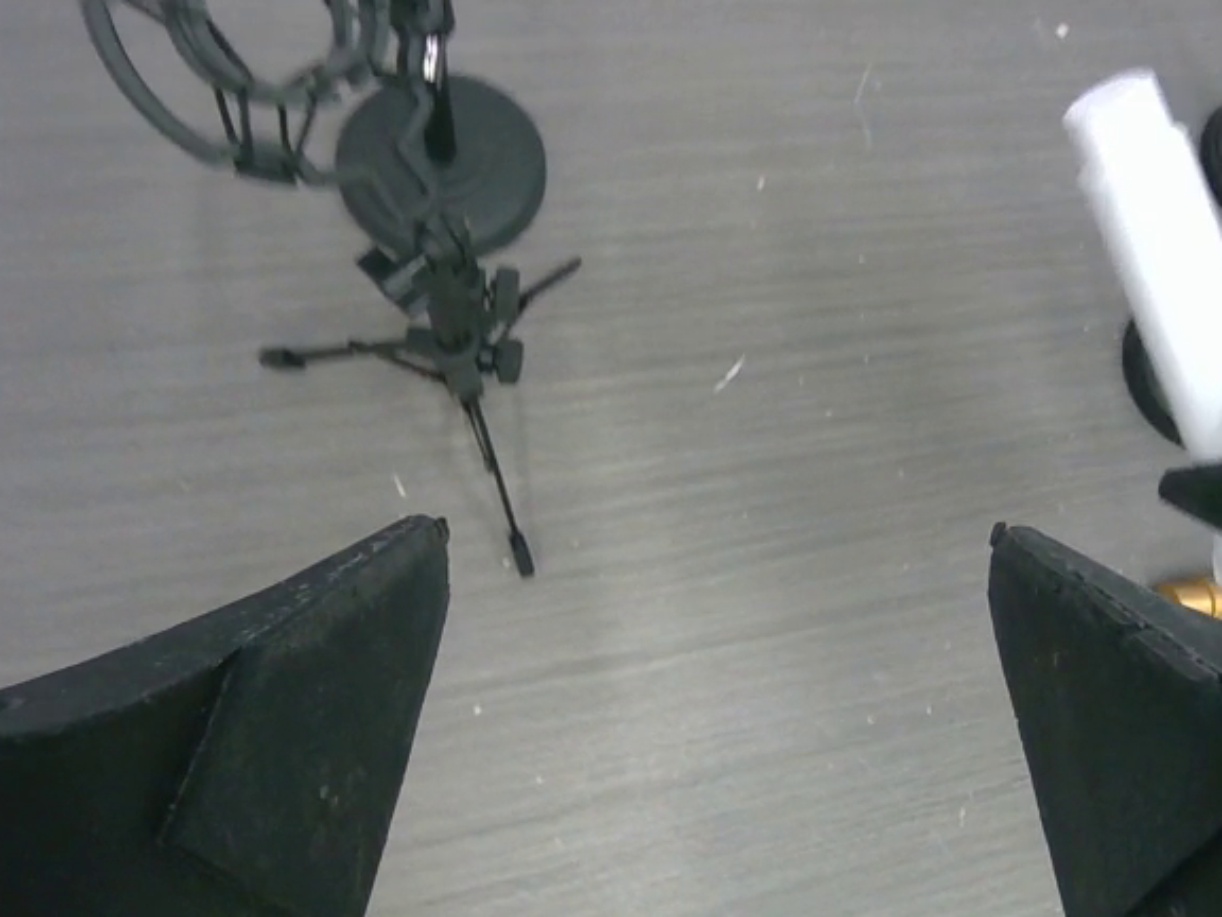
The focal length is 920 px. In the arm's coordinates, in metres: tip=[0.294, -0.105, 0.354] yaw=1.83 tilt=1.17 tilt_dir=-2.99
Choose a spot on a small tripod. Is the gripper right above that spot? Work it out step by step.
Small tripod: at (465, 351)
Where the gripper would land: (575, 639)
Gap right in the image: about -0.059 m
Gap up in the image: about 0.118 m
Image right, in the arm's axes = (cos(yaw), sin(yaw)) = (cos(1.83), sin(1.83)) = (-0.256, 0.967)
Image up, in the arm's axes = (-sin(yaw), cos(yaw)) = (-0.967, -0.256)
Move = gap right * image right + gap up * image up = -0.059 * (-0.256, 0.967) + 0.118 * (-0.967, -0.256) = (-0.099, -0.087) m
Goal = tip + move = (0.294, -0.105) + (-0.099, -0.087) = (0.195, -0.192) m
Distance to move = sqrt((-0.099)^2 + (-0.087)^2) = 0.132 m
Lined up (within 0.02 m)? 0.132 >= 0.02, so no
